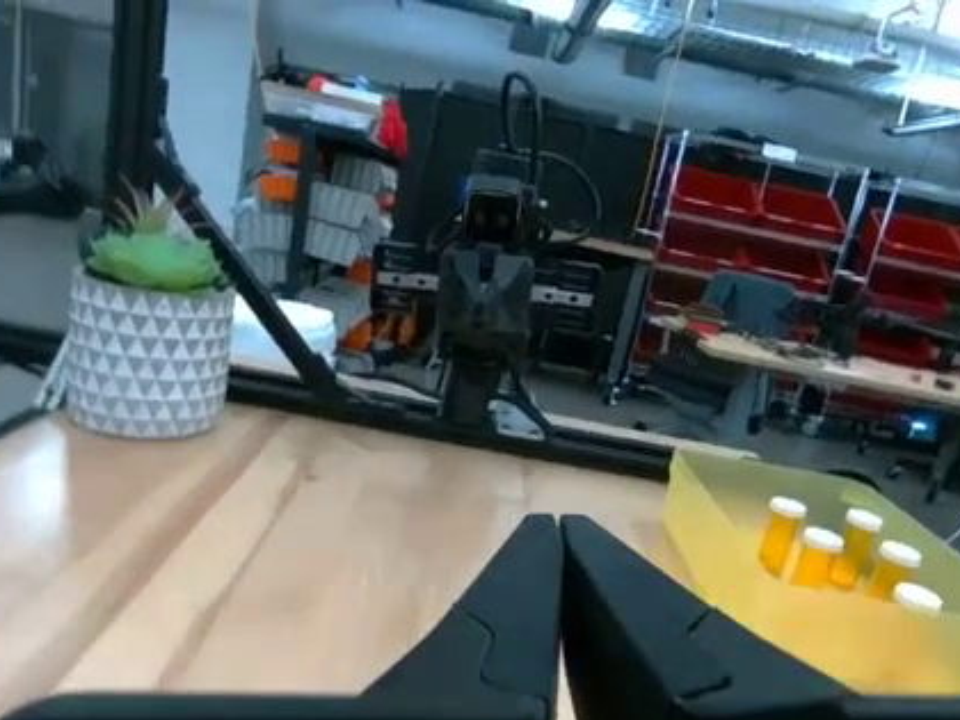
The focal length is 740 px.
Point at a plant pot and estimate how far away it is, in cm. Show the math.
Pixel: (147, 350)
Opposite edges: (138, 438), (154, 292)
Span in pixels = sqrt((154 - 138)^2 + (438 - 292)^2) = 147 px
Real span ≈ 12.1 cm
Distance from the camera = focal length * real span / span in pixels = 740 * 12.1 / 147 = 60.9 cm
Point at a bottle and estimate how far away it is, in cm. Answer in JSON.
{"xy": [787, 510], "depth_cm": 58.0}
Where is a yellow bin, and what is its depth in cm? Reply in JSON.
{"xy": [888, 650], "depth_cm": 44.7}
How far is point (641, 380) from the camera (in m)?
4.203
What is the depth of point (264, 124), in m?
2.794
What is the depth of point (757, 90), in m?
4.953
